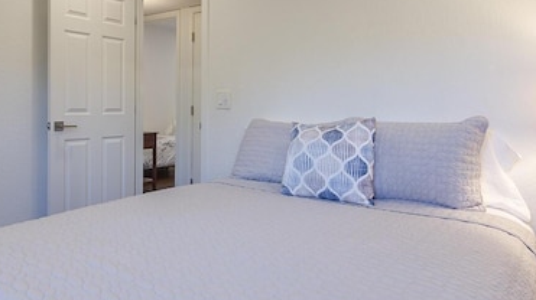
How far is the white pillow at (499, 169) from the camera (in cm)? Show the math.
Edges: (491, 130), (509, 215)
Physical size: about 37.0 cm
Size in pixels = sqrt((509 - 491)^2 + (215 - 130)^2) = 87 px
Focal length: about 450 px
Depth = focal length * physical size / size in pixels = 450 * 37.0 / 87 = 191.4 cm
